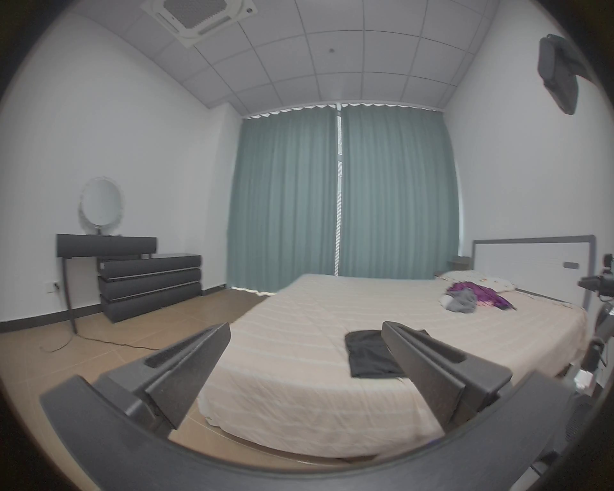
Could you tell me how far apart the spot at (x=361, y=117) and the spot at (x=301, y=238) really are (feet)?
Answer: 6.5 feet.
How far away from the viewer does the spot at (x=349, y=148) sit (feet)?
Answer: 6.5 feet.
How far does the spot at (x=164, y=252) lie from the point of view of this shot (feet)?
Answer: 5.6 feet.
